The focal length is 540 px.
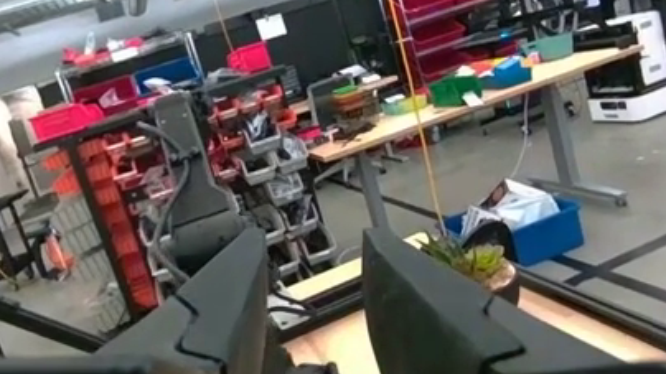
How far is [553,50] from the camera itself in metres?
3.276

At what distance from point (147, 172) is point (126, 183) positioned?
0.109 metres

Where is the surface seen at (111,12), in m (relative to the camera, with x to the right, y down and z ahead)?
(-2.034, -1.605, 4.596)

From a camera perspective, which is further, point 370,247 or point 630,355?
point 630,355

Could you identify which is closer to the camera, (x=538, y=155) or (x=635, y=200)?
(x=635, y=200)

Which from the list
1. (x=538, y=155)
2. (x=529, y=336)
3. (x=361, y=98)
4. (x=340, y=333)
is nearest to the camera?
(x=529, y=336)

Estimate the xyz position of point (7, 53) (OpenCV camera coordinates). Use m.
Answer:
(-2.931, -1.200, 4.392)

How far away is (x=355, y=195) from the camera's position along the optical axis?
422.2 cm

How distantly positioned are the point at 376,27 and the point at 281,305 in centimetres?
455.6

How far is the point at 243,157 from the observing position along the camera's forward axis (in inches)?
91.36

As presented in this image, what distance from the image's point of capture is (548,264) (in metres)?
2.572

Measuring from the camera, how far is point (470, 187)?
3651 mm

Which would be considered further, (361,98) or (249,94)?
(361,98)

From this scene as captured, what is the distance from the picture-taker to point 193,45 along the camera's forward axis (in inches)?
173.17

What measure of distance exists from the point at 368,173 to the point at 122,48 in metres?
2.461

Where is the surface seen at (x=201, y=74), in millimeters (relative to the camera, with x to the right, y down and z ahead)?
(-1084, -923, 4262)

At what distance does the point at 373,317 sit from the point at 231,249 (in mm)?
28

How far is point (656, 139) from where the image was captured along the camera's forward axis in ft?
12.093

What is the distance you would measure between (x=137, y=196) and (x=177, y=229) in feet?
6.741

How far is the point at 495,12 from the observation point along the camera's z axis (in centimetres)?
462.7

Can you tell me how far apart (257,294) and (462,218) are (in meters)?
2.894

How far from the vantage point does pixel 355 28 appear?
498.6 cm

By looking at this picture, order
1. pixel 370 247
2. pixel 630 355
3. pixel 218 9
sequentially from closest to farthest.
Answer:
1. pixel 370 247
2. pixel 630 355
3. pixel 218 9
